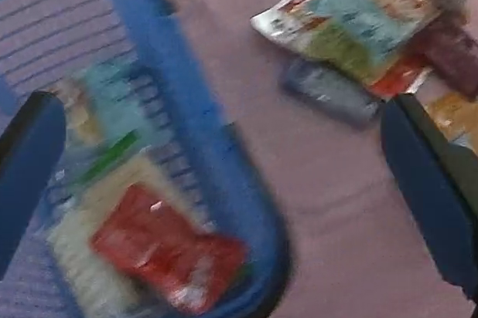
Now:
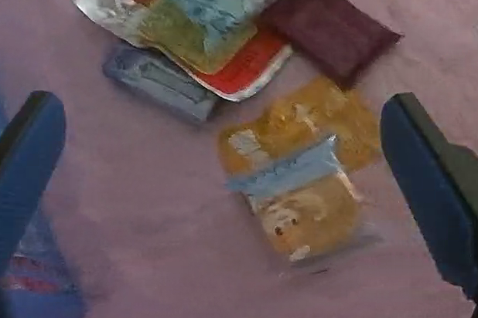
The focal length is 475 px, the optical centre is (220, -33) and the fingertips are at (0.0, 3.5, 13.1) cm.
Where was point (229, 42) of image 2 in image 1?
[387, 61]
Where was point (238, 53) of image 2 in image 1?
[390, 70]
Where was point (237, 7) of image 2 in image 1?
[396, 34]
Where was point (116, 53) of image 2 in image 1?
[291, 64]
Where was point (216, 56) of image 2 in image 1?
[376, 71]
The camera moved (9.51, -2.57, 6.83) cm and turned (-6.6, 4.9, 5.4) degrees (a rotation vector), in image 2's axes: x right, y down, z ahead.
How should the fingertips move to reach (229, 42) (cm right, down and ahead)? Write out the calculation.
In image 1: (387, 61)
Lens distortion: too large to triangulate
Depth ≈ 28.5 cm
Right of the camera = (x − centre x) × depth / focal length = (229 − 220) × 28.5 / 475 = 0.5 cm
Down from the camera = (y − centre y) × depth / focal length = (42 − (-33)) × 28.5 / 475 = 4.5 cm
Offset = (right, down, depth) − fingertips = (0.5, 4.5, 28.5) − (0.0, 3.5, 13.1) = (0.5, 1.0, 15.4) cm
Between the fingers? no
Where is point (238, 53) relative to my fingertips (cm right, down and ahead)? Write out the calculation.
In image 1: (390, 70)
Lens distortion: too large to triangulate
Depth ≈ 28.9 cm
Right of the camera = (x − centre x) × depth / focal length = (238 − 220) × 28.9 / 475 = 1.1 cm
Down from the camera = (y − centre y) × depth / focal length = (53 − (-33)) × 28.9 / 475 = 5.2 cm
Offset = (right, down, depth) − fingertips = (1.1, 5.2, 28.9) − (0.0, 3.5, 13.1) = (1.1, 1.7, 15.8) cm
Between the fingers? no
